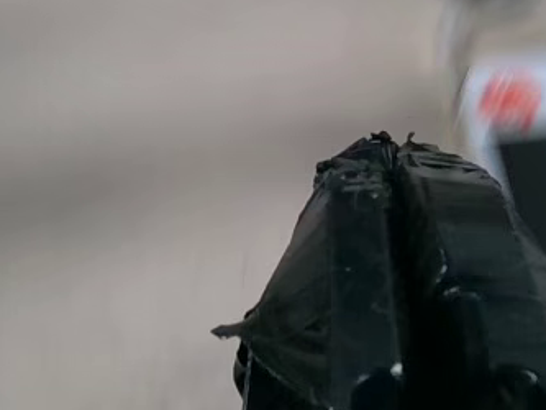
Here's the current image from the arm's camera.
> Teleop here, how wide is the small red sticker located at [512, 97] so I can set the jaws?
1.2 centimetres.
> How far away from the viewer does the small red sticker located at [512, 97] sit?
14.7 centimetres.
